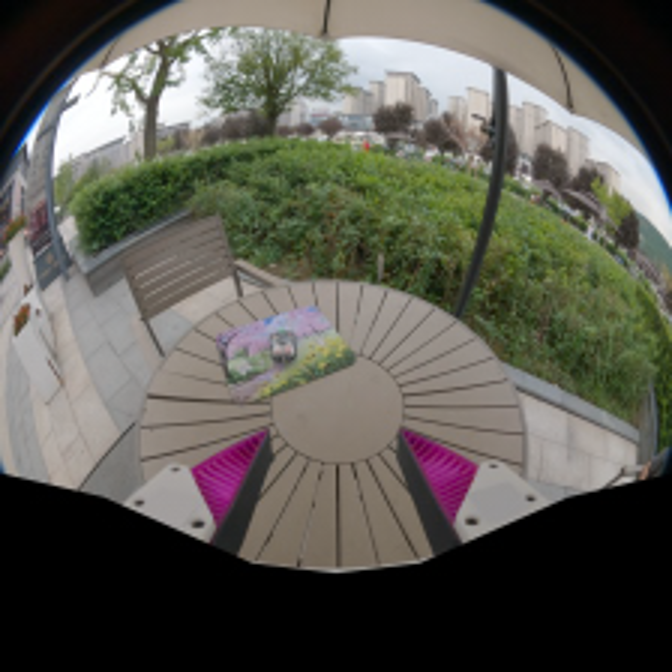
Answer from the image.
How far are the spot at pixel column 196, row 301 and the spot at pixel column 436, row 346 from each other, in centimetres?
205 centimetres
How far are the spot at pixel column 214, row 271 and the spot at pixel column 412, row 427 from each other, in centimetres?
103 centimetres
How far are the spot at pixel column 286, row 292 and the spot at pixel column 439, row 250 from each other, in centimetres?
129 centimetres
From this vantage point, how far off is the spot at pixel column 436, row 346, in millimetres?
610 millimetres
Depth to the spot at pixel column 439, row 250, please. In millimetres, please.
1613 millimetres
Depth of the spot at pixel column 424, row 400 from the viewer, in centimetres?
49 centimetres
